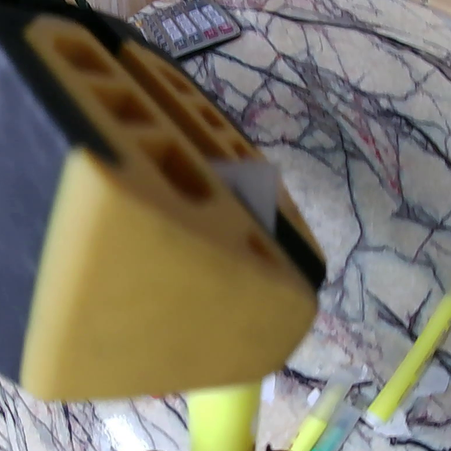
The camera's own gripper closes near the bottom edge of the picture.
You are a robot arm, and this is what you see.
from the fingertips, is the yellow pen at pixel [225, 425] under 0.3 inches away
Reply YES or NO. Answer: NO
